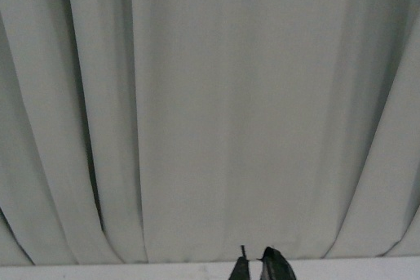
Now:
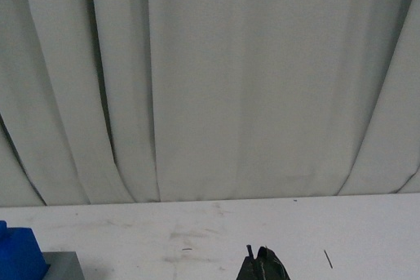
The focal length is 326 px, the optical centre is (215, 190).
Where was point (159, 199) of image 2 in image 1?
[147, 260]
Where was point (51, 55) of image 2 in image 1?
[41, 136]
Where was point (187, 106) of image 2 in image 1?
[173, 181]
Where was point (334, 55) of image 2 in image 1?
[318, 137]
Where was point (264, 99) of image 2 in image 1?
[250, 174]
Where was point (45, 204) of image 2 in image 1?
[33, 264]
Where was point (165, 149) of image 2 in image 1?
[153, 218]
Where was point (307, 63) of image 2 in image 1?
[291, 144]
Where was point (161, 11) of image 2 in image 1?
[147, 99]
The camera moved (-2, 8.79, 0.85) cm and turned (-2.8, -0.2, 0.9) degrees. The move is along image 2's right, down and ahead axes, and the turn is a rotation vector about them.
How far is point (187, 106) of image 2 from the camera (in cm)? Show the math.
In image 1: (173, 181)
Lens distortion: small
Corrected for the turn = (173, 181) rotated by (2.8, 0.2, -0.9) degrees = (174, 166)
Parallax in y = 166 - 106 = 60 px
Pixels from centre = 166 - 190 = -24 px
Depth = (focal length * move down - pixels from centre * move ahead) / parallax = (326 * 8.79 - (-24) * 0.85) / 60 = (2865.54 - (-20.4)) / 60 = 2885.94 / 60 = 48.1 cm
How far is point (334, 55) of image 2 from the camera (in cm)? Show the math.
In image 1: (318, 137)
Lens distortion: small
Corrected for the turn = (318, 137) rotated by (2.8, 0.2, -0.9) degrees = (319, 119)
Parallax in y = 119 - 55 = 64 px
Pixels from centre = 119 - 190 = -71 px
Depth = (focal length * move down - pixels from centre * move ahead) / parallax = (326 * 8.79 - (-71) * 0.85) / 64 = (2865.54 - (-60.35)) / 64 = 2925.89 / 64 = 45.7 cm
